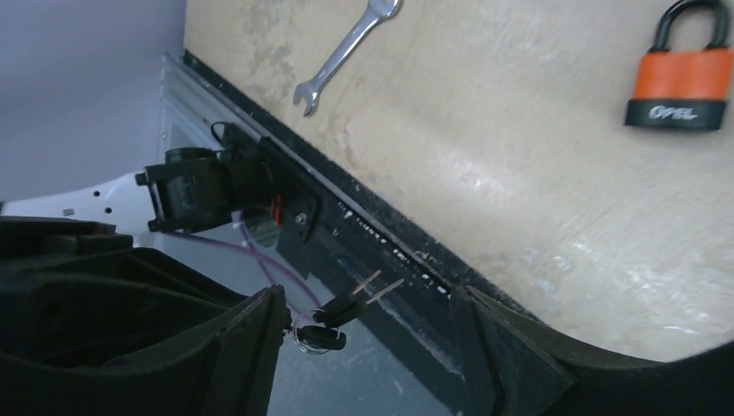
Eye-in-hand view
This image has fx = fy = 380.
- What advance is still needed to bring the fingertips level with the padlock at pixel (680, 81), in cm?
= 11.2
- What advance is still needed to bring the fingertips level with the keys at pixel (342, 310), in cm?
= 2.0
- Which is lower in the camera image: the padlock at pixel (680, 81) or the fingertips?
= the fingertips
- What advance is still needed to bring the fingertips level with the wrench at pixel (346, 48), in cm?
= 28.9
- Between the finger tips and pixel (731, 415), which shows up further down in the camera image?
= pixel (731, 415)
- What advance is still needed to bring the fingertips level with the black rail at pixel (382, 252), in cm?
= 16.3
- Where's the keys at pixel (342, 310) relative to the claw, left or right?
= left
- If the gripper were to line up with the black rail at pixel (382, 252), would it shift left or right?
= right
